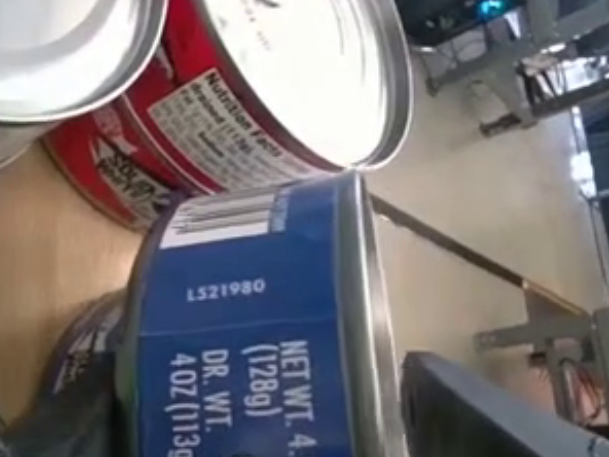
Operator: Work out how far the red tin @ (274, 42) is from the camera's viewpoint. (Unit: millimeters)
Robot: about 153 mm
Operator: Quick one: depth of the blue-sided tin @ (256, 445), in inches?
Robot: about 3.3 in
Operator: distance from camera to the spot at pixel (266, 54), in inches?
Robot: about 5.8 in
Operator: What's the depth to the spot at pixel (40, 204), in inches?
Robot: about 6.2 in
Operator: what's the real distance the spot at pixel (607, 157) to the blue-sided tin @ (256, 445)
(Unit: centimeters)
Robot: about 528.9 cm
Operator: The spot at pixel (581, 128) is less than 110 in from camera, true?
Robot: no
